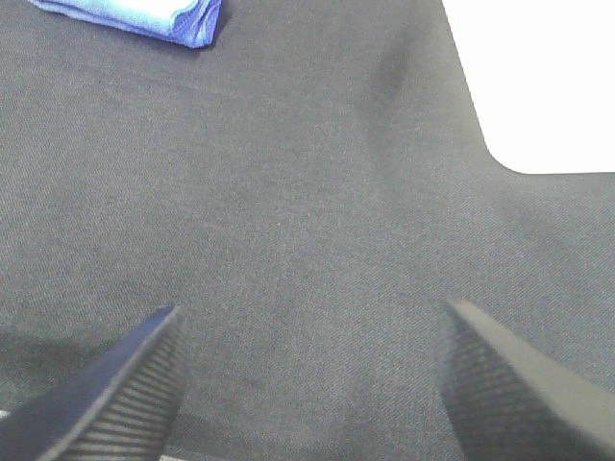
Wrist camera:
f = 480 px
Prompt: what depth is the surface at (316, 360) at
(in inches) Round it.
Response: Depth: 12 inches.

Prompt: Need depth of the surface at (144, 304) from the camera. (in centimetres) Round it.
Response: Roughly 32 centimetres.

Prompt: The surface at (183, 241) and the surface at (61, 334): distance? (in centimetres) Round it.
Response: I'd say 10 centimetres.

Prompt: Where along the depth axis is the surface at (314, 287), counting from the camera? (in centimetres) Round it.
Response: Its depth is about 34 centimetres.

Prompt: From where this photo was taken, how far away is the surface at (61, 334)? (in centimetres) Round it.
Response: Its depth is about 31 centimetres.

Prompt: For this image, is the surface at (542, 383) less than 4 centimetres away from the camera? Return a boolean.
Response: False

